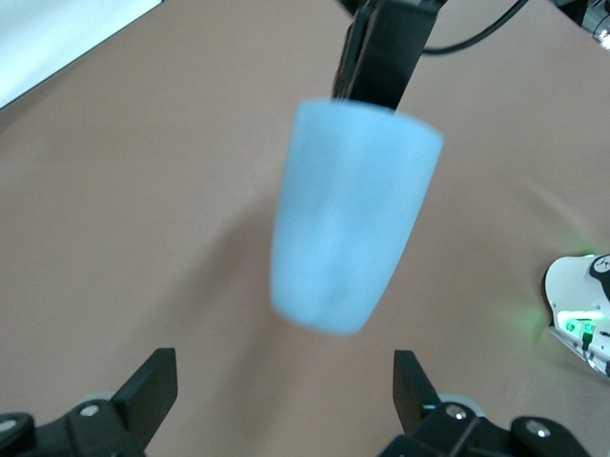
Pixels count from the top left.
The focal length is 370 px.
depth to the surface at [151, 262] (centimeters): 57.5
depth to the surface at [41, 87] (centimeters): 61.2
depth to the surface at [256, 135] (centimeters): 67.5
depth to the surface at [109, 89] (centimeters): 63.6
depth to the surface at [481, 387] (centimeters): 64.2
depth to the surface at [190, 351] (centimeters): 55.3
